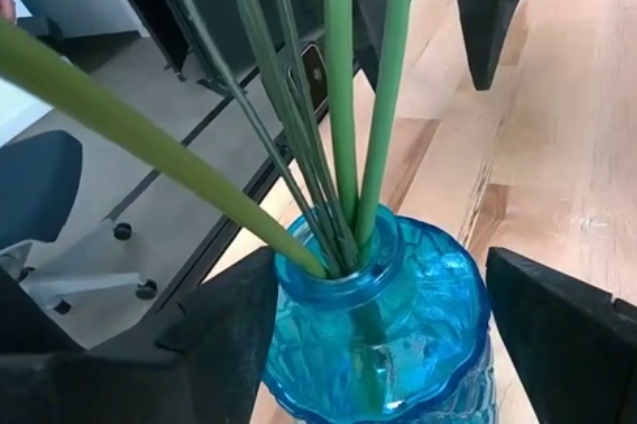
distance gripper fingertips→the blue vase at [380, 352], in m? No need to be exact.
0.02 m
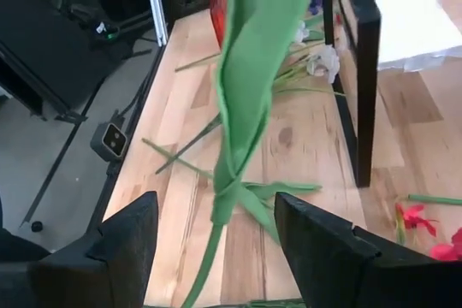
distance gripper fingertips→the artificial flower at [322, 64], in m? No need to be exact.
0.33 m
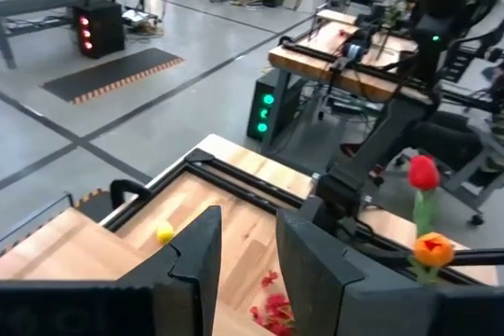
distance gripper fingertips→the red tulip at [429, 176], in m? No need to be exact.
0.44 m
